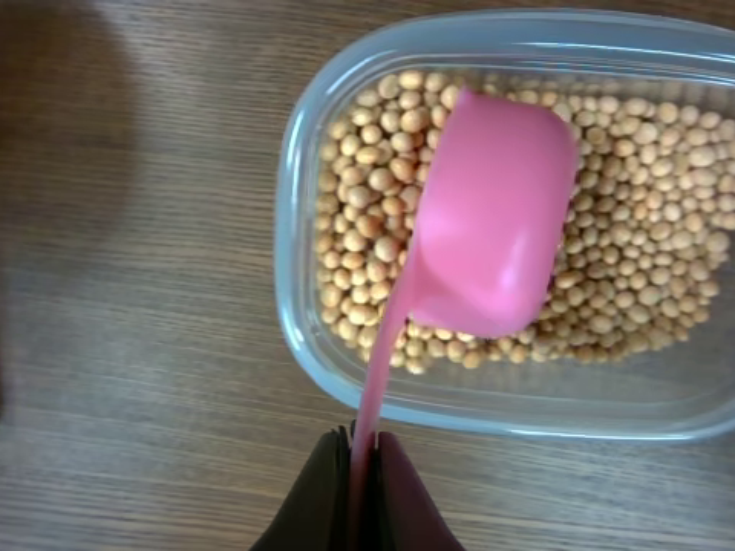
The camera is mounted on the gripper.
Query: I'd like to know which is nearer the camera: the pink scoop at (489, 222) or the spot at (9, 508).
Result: pink scoop at (489, 222)
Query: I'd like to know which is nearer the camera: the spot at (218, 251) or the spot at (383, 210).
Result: spot at (383, 210)
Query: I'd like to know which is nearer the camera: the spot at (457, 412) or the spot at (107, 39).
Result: spot at (457, 412)
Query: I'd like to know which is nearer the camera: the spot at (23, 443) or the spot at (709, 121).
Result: spot at (709, 121)
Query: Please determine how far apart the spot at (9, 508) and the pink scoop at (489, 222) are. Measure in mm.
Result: 305
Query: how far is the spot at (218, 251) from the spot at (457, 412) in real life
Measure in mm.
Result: 125
